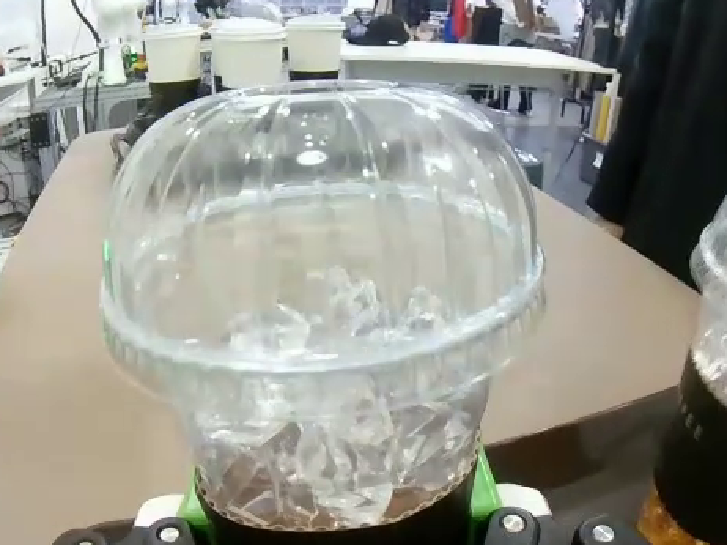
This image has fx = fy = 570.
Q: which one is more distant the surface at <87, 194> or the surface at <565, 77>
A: Between the surface at <87, 194> and the surface at <565, 77>, the object deeper in the scene is the surface at <565, 77>.
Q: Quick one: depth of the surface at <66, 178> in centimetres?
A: The z-distance from the camera to the surface at <66, 178> is 67.6cm.
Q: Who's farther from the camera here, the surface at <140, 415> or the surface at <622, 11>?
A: Ranking the surface at <140, 415> and the surface at <622, 11> by depth, the farther comes out as the surface at <622, 11>.
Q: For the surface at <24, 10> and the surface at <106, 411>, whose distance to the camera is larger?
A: Given the surface at <24, 10> and the surface at <106, 411>, the farther one from the lens is the surface at <24, 10>.
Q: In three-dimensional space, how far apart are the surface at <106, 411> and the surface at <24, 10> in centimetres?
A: The segment joining the surface at <106, 411> and the surface at <24, 10> has a length of 248.0cm.
